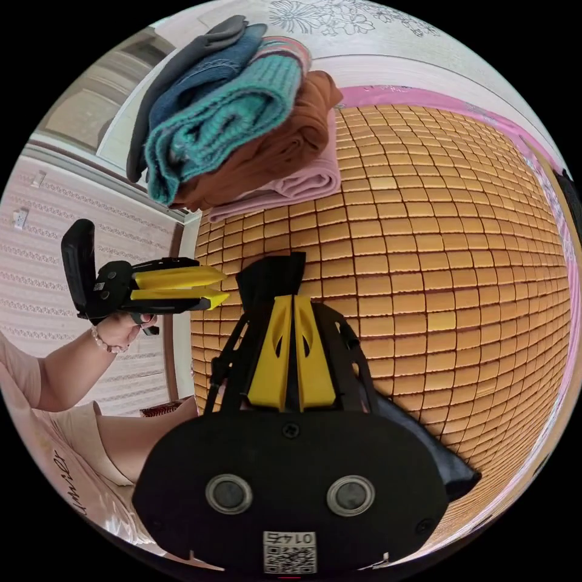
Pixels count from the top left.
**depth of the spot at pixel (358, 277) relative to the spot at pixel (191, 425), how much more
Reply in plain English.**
With the spot at pixel (191, 425) set to zero depth, the spot at pixel (358, 277) sits at 136 millimeters.

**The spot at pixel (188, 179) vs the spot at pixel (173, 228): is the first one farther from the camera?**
No

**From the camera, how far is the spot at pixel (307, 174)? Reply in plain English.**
Relative to the camera, the spot at pixel (307, 174) sits at a depth of 173 millimeters.

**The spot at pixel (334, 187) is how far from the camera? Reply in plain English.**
The spot at pixel (334, 187) sits 184 millimeters from the camera.

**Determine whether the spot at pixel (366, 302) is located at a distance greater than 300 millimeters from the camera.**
No

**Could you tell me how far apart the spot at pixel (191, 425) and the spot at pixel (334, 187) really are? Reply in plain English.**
The actual distance between the spot at pixel (191, 425) and the spot at pixel (334, 187) is close to 246 millimeters.

